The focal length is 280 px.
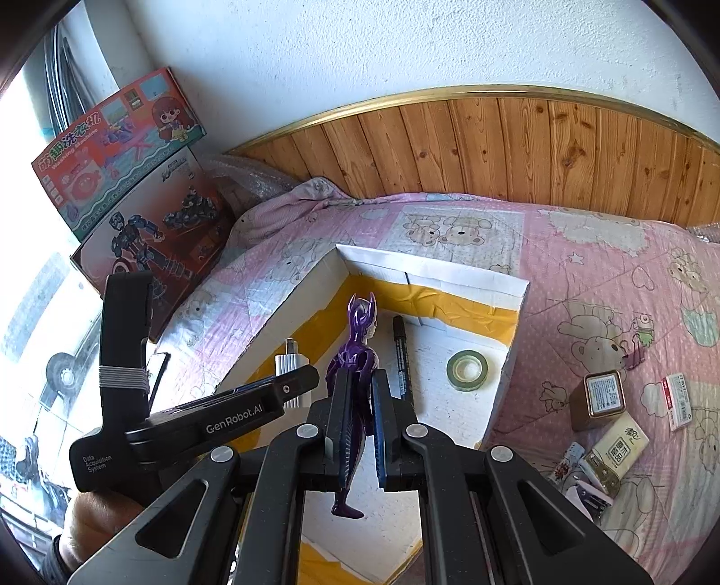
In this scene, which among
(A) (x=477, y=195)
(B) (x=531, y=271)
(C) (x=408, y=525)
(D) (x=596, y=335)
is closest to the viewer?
(C) (x=408, y=525)

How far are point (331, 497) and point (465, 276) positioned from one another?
267mm

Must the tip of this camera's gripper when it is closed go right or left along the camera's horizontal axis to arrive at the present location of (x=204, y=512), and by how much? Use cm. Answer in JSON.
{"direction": "left", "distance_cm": 3.7}

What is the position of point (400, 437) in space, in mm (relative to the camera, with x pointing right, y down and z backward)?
(13, 41, -79)

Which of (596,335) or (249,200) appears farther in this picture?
(249,200)

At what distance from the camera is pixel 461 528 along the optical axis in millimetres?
42

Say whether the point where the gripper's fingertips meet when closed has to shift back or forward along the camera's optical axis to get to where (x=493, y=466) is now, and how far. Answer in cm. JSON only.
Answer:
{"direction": "back", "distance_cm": 6.8}

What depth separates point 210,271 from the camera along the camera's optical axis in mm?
676

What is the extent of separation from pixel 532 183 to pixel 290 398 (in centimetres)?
53.3

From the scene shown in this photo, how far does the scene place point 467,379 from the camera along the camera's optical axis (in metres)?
0.279

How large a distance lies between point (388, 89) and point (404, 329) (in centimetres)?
42.9

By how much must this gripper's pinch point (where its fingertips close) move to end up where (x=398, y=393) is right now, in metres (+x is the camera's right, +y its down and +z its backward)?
(0.043, 0.064, -0.175)

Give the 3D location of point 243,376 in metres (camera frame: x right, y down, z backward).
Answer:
(-0.119, 0.073, -0.261)

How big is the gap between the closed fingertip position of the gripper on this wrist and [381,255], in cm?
18.4

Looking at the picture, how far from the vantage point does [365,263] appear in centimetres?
31.3

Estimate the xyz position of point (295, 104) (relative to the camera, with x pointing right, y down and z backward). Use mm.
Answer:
(-140, -438, -479)

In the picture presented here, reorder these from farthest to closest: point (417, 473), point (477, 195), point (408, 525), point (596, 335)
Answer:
point (477, 195) → point (596, 335) → point (408, 525) → point (417, 473)

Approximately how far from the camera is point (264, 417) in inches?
4.81

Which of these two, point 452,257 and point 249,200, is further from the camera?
point 249,200

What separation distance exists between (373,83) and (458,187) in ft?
0.885

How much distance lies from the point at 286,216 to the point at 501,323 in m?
0.550

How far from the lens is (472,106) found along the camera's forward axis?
35.6cm

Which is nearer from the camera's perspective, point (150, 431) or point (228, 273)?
point (150, 431)

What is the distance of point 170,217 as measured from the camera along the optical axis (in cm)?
57.4

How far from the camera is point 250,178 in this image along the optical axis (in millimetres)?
622

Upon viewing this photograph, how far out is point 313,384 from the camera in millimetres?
200

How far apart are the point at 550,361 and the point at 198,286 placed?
74.8 cm
